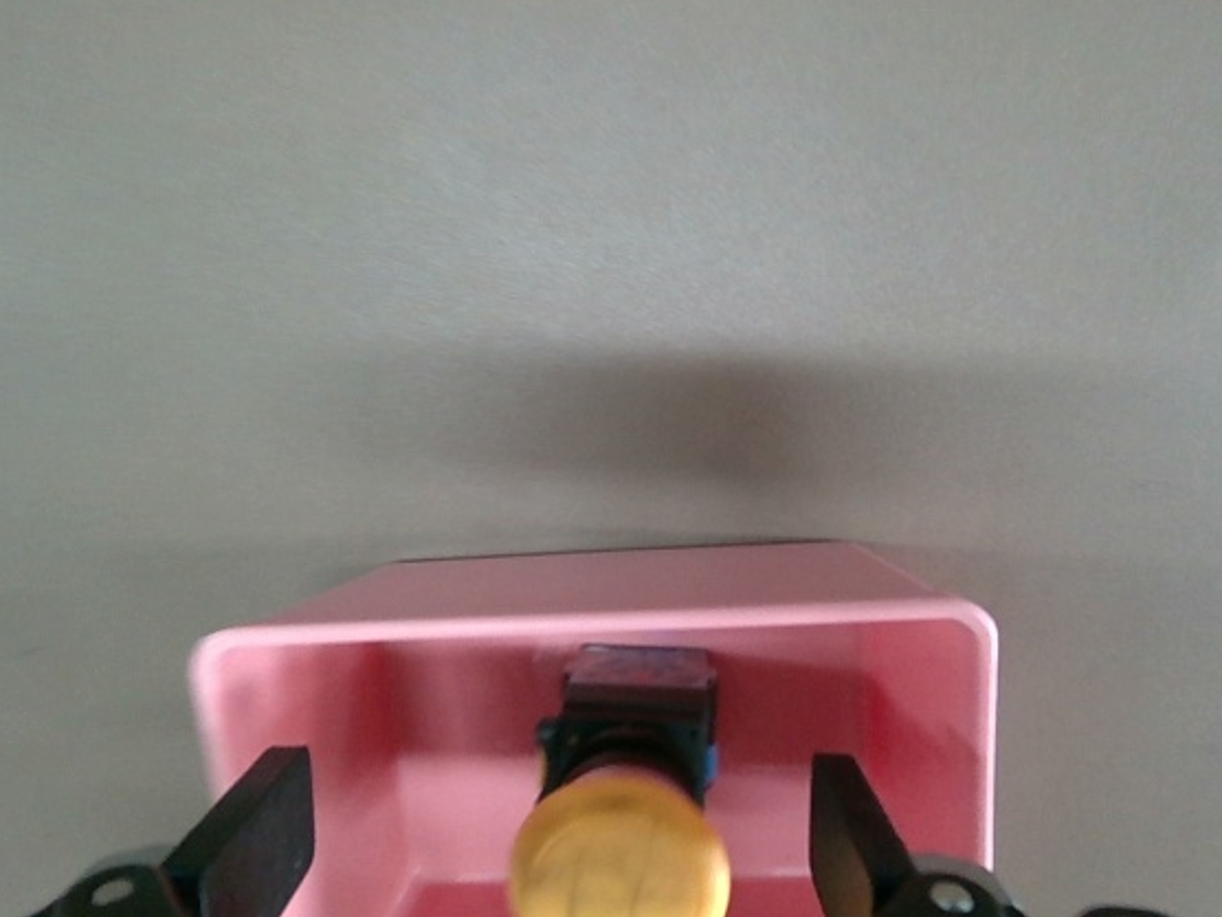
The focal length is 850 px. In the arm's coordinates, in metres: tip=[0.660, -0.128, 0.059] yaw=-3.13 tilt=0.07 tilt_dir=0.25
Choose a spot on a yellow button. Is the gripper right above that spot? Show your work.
Yellow button: at (623, 874)
Going straight down, the gripper lands at: (569, 775)
Gap right in the picture ≈ 0.012 m
Gap up in the picture ≈ -0.008 m
Picture right, in the arm's axes = (cos(yaw), sin(yaw)) = (cos(-3.13), sin(-3.13)) = (-1.000, -0.012)
Picture up, in the arm's axes = (-sin(yaw), cos(yaw)) = (0.012, -1.000)
Move = gap right × picture right + gap up × picture up = 0.012 × (-1.000, -0.012) + (-0.008) × (0.012, -1.000) = (-0.012, 0.008) m
Goal = tip + move = (0.660, -0.128) + (-0.012, 0.008) = (0.648, -0.120) m
Distance to move = √((-0.012)² + 0.008²) = 0.014 m
Lined up (within 0.02 m)? 0.014 < 0.02, so yes
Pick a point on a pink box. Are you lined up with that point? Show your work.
Pink box: at (416, 676)
Going straight down, the gripper lands at: (569, 775)
Gap right in the picture ≈ -0.049 m
Gap up in the picture ≈ -0.004 m
Picture right, in the arm's axes = (cos(yaw), sin(yaw)) = (cos(-3.13), sin(-3.13)) = (-1.000, -0.012)
Picture up, in the arm's axes = (-sin(yaw), cos(yaw)) = (0.012, -1.000)
Move = gap right × picture right + gap up × picture up = -0.049 × (-1.000, -0.012) + (-0.004) × (0.012, -1.000) = (0.049, 0.005) m
Goal = tip + move = (0.660, -0.128) + (0.049, 0.005) = (0.709, -0.123) m
Distance to move = √(0.049² + 0.005²) = 0.049 m
Lined up (within 0.02 m)? 0.049 ≥ 0.02, so no
